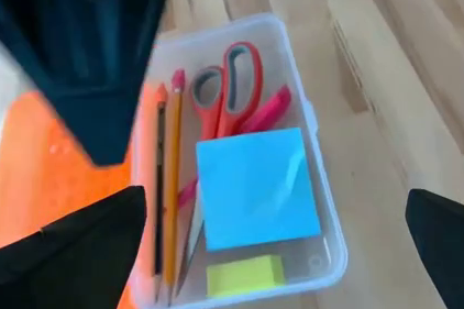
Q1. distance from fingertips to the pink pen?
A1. 6.9 inches

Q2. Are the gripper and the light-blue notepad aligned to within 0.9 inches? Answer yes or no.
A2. No

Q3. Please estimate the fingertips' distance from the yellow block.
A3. 5.5 inches

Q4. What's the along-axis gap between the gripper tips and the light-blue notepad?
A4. 4.9 inches

